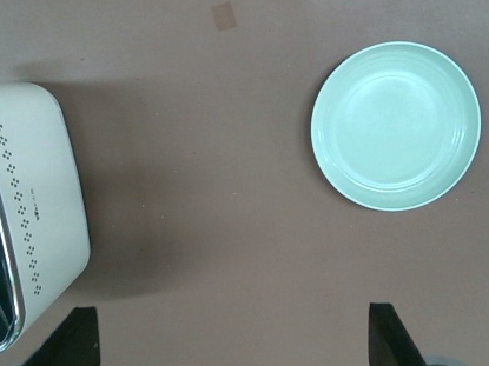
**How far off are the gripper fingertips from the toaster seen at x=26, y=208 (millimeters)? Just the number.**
340

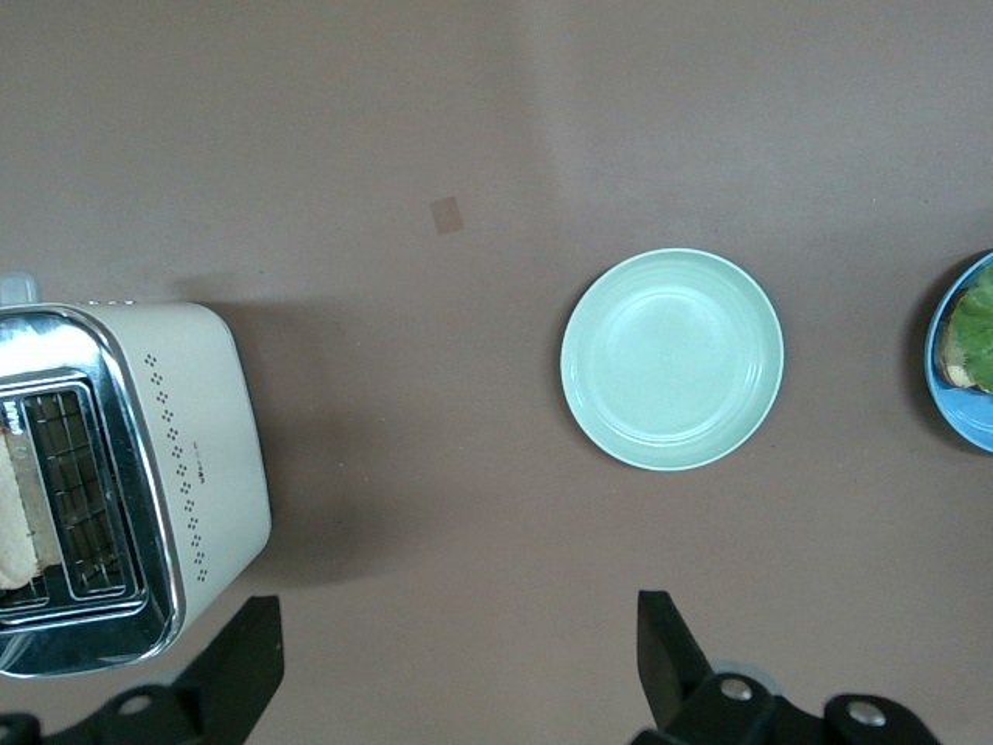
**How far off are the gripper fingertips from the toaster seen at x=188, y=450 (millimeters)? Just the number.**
346

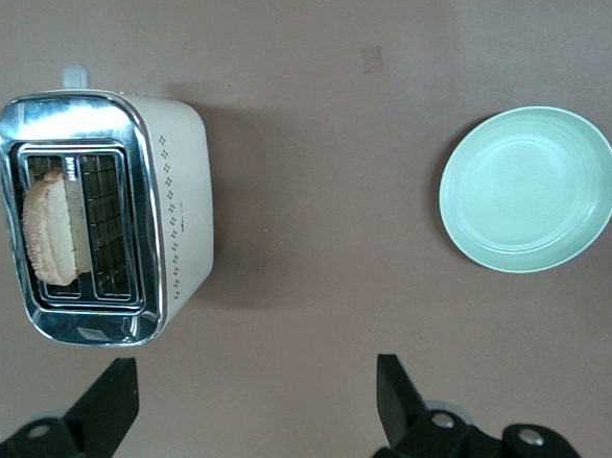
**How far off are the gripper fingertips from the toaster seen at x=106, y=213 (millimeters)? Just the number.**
282

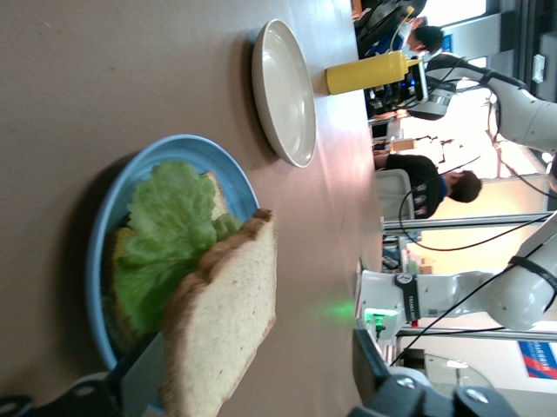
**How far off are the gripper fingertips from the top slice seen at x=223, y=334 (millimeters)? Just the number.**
65

